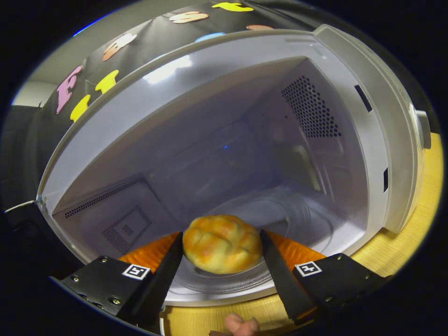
**From this vantage point, how far off is the point at (148, 276)? Use a full sentence.**
By my estimate, the point at (148, 276) is 6 cm from the camera.

**Okay, the point at (280, 273) versus the point at (248, 265): which one's closer to the camera? Use a full sentence.**
Comparing the point at (280, 273) with the point at (248, 265), the nearer to the camera is the point at (280, 273).

**Tell me which of the point at (252, 256) and the point at (147, 259) sits nearer to the lens. Use a full sentence.**
Of the point at (252, 256) and the point at (147, 259), the camera is closer to the point at (147, 259).

**Estimate the camera's range to the point at (255, 258). Use a full sentence.**
The point at (255, 258) appears at a camera distance of 11 cm.

**Give me the depth of the point at (295, 259). Use a full sentence.**
The point at (295, 259) appears at a camera distance of 8 cm.

